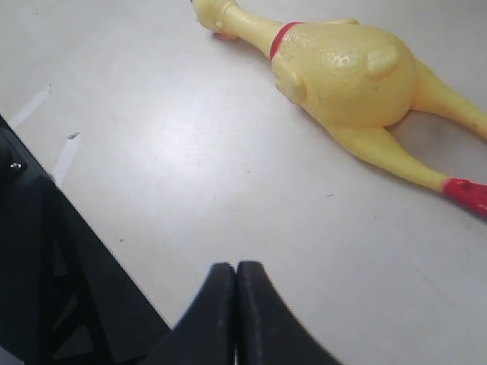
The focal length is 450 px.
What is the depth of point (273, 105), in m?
0.44
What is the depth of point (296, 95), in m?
0.38
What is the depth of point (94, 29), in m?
0.62
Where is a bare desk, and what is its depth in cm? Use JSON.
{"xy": [174, 157], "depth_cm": 45.2}
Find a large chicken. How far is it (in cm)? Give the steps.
Pixel: (348, 75)
Opposite edges: (326, 130), (398, 38)
Span in pixels = √((398 - 326)² + (130 - 38)²) = 117 px
Actual span ≈ 8.8 cm
Distance = focal length × actual span / span in pixels = 450 × 8.8 / 117 = 33.8 cm
